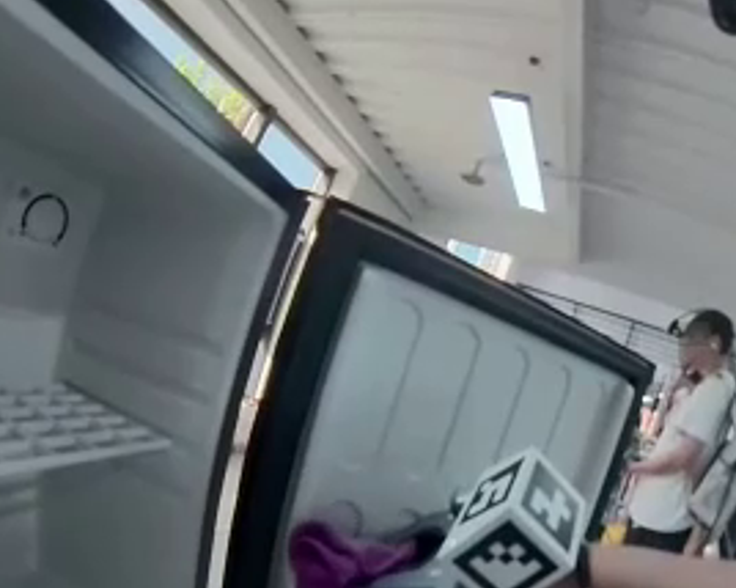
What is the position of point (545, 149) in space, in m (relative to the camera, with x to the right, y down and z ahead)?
(1.146, -1.063, 2.747)

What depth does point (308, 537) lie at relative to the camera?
29.1 cm

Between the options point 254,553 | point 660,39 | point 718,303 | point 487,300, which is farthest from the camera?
point 718,303

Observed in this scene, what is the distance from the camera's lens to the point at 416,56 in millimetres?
2513

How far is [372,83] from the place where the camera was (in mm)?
3006

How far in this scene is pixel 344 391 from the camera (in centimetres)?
32.6

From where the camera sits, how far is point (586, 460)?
374 mm

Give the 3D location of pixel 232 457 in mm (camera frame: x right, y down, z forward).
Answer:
(-110, 118, 317)

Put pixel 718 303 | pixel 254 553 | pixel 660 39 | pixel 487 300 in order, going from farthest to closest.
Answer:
1. pixel 718 303
2. pixel 660 39
3. pixel 487 300
4. pixel 254 553

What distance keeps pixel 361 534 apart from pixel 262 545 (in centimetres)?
8.2

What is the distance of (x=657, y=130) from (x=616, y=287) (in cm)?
187.5

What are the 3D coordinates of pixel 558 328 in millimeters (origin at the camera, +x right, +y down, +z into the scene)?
(180, 27, 369)

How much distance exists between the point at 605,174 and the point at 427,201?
85.41 inches

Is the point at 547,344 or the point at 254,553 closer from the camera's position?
the point at 254,553

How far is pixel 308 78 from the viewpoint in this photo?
296.5 cm

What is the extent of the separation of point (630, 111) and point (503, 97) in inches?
28.91

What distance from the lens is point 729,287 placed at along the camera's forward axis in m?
2.838

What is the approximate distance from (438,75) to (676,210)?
72.99 inches

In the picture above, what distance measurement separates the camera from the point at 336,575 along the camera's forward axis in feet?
0.899

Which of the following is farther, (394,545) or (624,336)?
(624,336)

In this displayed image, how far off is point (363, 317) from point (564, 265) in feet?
12.623

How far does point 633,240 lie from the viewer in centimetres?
317.0

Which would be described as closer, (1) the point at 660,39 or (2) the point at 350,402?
(2) the point at 350,402
